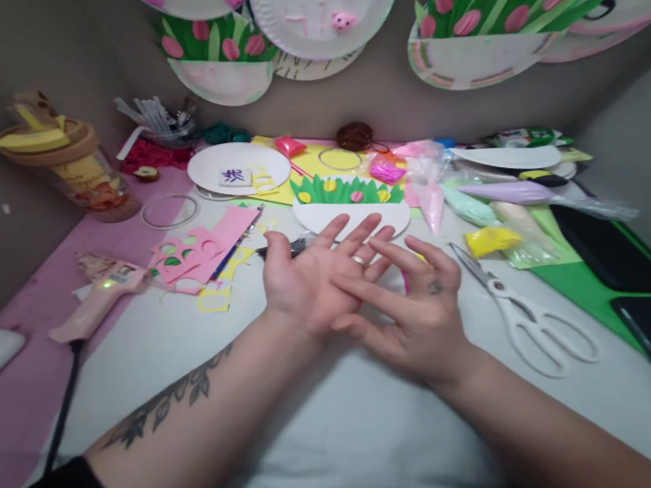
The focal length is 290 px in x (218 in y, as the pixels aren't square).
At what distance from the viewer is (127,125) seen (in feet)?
1.508

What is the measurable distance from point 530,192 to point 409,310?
340mm

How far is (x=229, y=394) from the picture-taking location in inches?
9.04

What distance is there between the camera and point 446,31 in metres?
0.329

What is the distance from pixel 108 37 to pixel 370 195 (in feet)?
1.794

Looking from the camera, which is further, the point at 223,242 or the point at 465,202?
the point at 465,202

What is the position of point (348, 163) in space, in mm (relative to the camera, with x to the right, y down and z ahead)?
(42, -192, 505)

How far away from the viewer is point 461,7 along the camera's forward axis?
30.3 cm

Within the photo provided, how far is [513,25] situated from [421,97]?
0.167 meters

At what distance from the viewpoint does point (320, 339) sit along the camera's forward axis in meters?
0.263

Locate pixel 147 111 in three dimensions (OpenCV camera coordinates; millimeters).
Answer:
(-281, -278, 401)

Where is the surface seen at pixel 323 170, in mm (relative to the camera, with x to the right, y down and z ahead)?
(-2, -167, 484)

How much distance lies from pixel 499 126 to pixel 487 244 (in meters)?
0.325

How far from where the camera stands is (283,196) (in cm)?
43.8

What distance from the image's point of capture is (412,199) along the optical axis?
466 mm

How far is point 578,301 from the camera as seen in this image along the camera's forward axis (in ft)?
1.297

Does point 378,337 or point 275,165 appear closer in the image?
point 378,337

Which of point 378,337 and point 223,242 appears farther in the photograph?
point 223,242

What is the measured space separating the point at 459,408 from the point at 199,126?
2.015 ft

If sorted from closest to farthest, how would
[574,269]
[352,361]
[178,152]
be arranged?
[352,361] → [574,269] → [178,152]

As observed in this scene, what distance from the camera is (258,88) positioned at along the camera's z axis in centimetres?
40.5

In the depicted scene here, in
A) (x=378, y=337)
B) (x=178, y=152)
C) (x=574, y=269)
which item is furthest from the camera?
(x=178, y=152)

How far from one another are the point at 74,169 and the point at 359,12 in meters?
0.420
